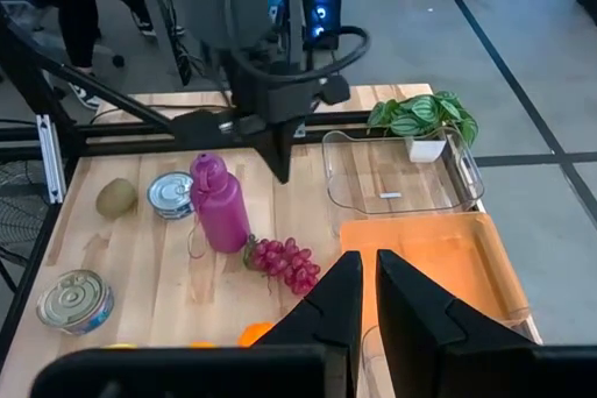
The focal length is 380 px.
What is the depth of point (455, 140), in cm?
73.2
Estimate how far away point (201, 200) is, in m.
0.521
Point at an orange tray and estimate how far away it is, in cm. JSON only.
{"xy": [449, 243], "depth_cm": 66.3}
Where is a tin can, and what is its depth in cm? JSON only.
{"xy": [77, 303], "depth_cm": 52.6}
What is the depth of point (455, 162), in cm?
74.4
